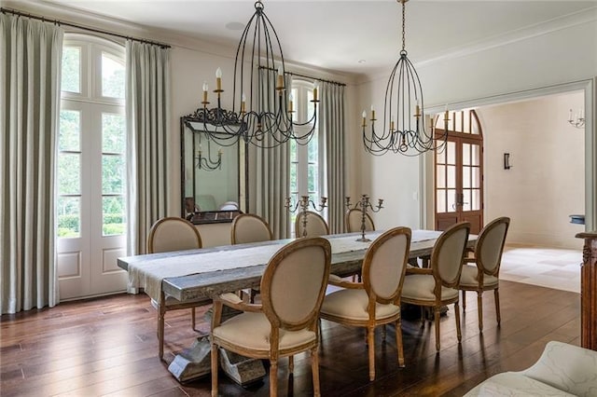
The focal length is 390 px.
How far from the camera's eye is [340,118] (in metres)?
6.50

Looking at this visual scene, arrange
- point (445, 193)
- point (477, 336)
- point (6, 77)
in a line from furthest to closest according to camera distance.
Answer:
point (445, 193) > point (6, 77) > point (477, 336)

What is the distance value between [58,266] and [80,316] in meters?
0.74

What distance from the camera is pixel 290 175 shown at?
5.92 m

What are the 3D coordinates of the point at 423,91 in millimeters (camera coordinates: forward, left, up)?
(5855, -1856, 1592)

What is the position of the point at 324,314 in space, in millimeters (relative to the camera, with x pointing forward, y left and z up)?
(2646, -173, -782)

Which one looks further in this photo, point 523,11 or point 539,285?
point 539,285

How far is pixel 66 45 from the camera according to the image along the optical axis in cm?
426

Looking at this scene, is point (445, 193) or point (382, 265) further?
point (445, 193)

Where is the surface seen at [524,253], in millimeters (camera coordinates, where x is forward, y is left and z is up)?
(7574, -4361, -1052)

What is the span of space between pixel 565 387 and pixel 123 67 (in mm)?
4937

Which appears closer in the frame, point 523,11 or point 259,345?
point 259,345

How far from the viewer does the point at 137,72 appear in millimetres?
4535

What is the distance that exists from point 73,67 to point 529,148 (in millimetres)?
8819

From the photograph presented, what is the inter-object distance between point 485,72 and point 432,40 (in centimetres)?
82

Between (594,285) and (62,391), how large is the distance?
3.08 metres

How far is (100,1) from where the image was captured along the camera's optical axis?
396cm

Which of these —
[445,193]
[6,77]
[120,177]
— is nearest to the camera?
[6,77]

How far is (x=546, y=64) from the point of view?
14.9 ft

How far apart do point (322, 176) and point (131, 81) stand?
123 inches

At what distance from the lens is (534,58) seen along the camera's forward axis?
183 inches

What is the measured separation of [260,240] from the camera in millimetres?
3865

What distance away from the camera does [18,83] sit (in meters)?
3.84
